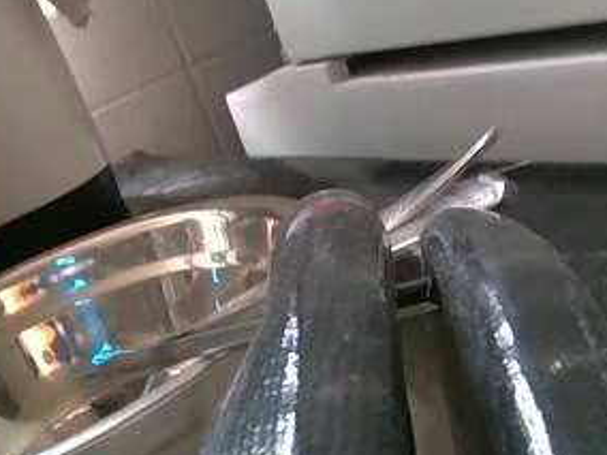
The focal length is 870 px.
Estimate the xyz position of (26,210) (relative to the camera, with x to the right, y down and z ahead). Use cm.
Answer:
(-15.6, -1.0, 48.3)

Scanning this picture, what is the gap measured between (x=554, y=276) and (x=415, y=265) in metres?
0.018

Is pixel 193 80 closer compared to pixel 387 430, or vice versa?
pixel 387 430

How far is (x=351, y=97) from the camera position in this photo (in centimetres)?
52.7

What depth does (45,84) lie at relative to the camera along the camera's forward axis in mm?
496

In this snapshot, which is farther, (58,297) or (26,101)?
(26,101)

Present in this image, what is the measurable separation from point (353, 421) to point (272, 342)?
0.039ft

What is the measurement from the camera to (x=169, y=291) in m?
0.270

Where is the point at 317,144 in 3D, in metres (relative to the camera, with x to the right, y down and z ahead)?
(0.009, -0.057, 0.577)

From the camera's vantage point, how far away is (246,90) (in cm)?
62.9

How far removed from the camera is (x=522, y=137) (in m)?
0.426

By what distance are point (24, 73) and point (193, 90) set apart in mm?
257

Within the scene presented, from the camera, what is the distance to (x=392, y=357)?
0.070 meters

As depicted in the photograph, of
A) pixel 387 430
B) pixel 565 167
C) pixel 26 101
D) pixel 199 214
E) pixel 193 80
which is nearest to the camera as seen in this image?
pixel 387 430

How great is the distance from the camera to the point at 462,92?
1.468 feet

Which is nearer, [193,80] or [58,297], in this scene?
[58,297]

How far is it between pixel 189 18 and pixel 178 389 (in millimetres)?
587

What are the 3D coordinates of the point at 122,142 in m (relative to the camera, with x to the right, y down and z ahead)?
(-0.148, -0.071, 0.699)

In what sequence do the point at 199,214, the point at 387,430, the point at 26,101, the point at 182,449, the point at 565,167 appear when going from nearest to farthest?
the point at 387,430 → the point at 182,449 → the point at 199,214 → the point at 565,167 → the point at 26,101

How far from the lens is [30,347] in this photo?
28.3 centimetres

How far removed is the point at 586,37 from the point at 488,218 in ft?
1.054

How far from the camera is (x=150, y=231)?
0.278 m

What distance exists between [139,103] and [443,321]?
649 mm
